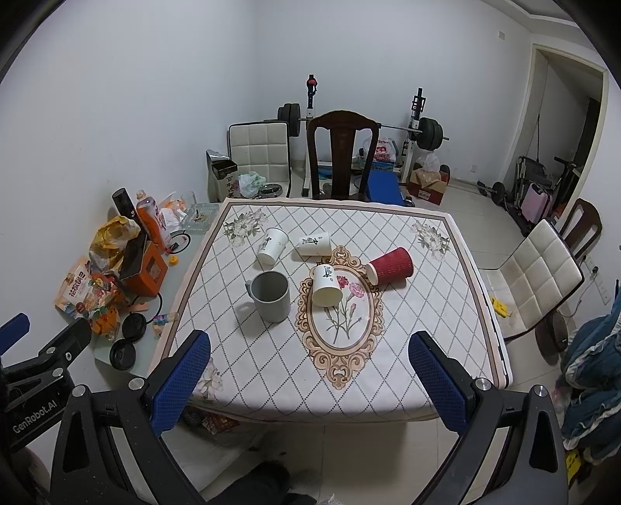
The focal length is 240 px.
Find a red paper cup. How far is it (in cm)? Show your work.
Position in the image: (389, 266)
Edges: (382, 255), (396, 282)
Apparent size = sqrt((396 - 382)**2 + (282 - 255)**2) = 30 px
Real size ~ 8.1 cm
Distance from the camera = focal length * real size / apparent size = 240 * 8.1 / 30 = 64.8 cm
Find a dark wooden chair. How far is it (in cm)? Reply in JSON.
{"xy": [342, 155], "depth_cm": 134.0}
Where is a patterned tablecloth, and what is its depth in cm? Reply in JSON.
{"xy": [272, 357], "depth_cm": 50.5}
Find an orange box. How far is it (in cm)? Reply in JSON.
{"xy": [146, 268], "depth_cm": 56.0}
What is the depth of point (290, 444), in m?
0.873
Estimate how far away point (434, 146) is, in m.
1.819
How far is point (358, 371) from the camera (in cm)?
48.4
